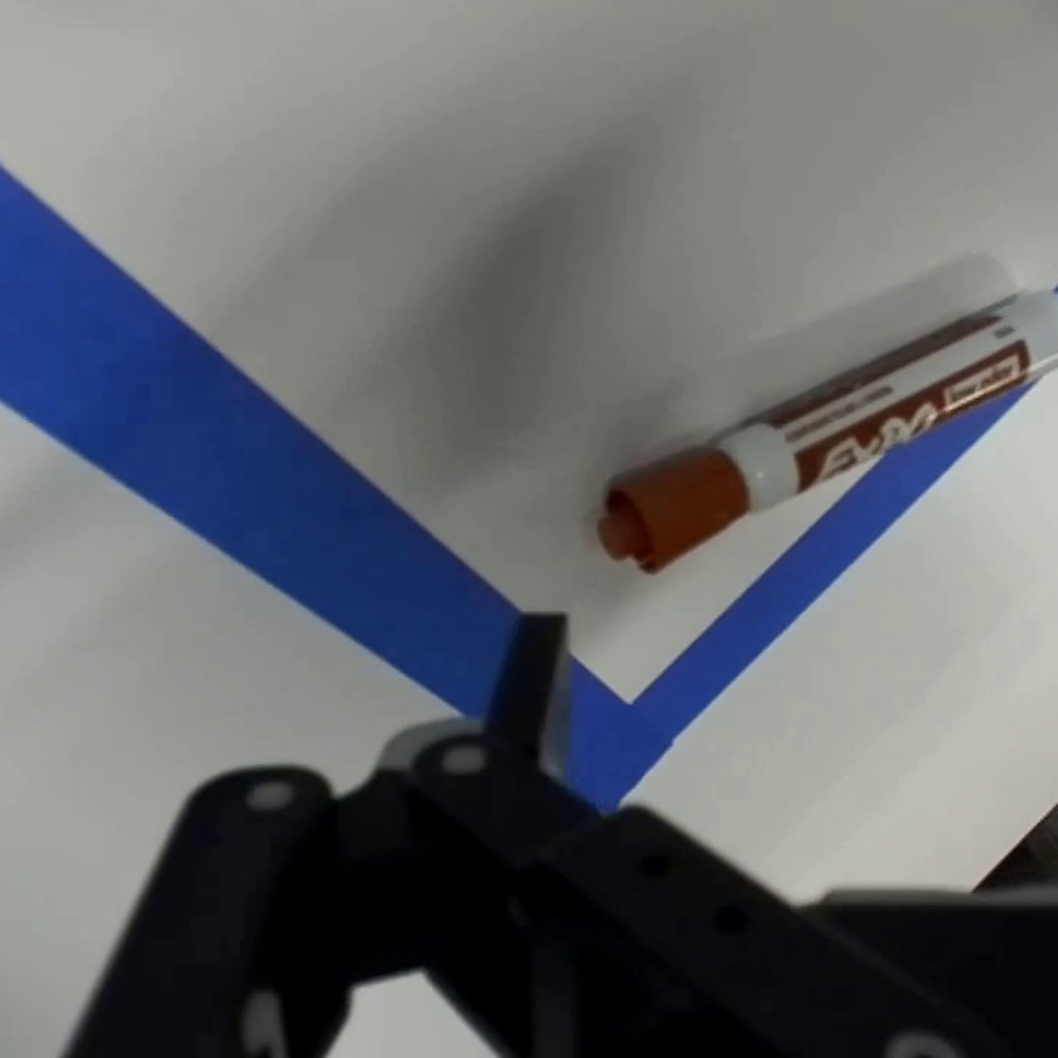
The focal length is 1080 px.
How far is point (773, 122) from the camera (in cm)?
18.4
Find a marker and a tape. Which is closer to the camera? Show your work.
Marker: pixel (841, 431), depth: about 21.8 cm
Tape: pixel (143, 394), depth: about 15.1 cm
Compare the depths: 15.1 < 21.8
Closer: tape
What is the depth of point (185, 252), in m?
0.143
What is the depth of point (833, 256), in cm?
20.8
